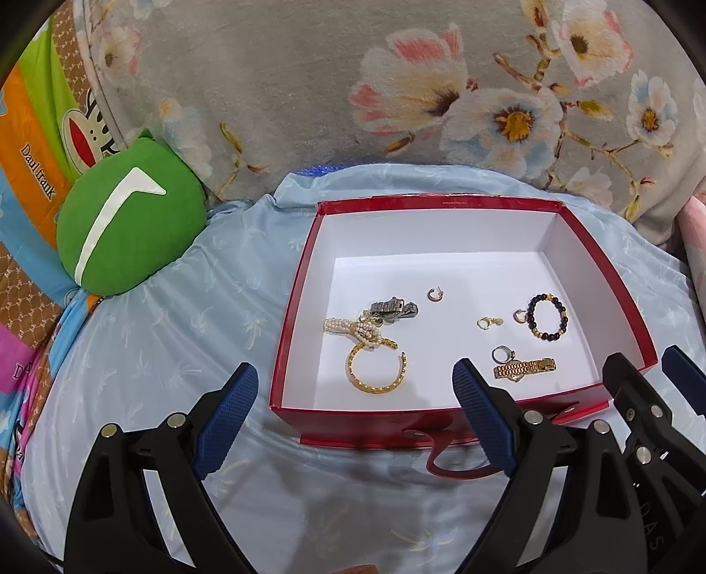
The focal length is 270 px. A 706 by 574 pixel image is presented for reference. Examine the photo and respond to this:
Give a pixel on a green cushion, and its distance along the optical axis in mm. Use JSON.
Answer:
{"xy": [128, 220], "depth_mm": 359}

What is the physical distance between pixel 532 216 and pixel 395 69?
0.892 feet

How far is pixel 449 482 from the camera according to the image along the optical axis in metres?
0.17

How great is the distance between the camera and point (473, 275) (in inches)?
12.60

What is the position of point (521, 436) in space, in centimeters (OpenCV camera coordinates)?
(5.1, 4.5, 6.1)

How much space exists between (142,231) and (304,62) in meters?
0.40

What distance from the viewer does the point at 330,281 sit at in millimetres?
336

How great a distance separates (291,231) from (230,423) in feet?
1.21

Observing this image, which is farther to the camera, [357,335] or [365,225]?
[365,225]

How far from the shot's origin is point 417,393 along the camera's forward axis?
0.758 feet

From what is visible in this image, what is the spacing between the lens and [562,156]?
0.33 metres

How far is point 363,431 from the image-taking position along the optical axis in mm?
168

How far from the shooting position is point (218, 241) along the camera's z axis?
0.42m

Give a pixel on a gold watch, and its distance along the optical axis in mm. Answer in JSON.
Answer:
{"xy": [523, 368], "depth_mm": 224}

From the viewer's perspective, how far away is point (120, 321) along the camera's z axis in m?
0.34

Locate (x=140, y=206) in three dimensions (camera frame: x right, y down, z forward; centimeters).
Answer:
(-39.1, -14.8, 37.1)

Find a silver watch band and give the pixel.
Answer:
(393, 307)

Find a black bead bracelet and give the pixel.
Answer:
[547,317]

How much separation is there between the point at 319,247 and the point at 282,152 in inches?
9.54

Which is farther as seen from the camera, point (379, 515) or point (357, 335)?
point (357, 335)

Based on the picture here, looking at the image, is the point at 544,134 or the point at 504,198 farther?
the point at 544,134

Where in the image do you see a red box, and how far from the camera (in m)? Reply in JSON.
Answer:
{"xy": [291, 318], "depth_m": 0.205}

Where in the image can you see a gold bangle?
(374, 368)
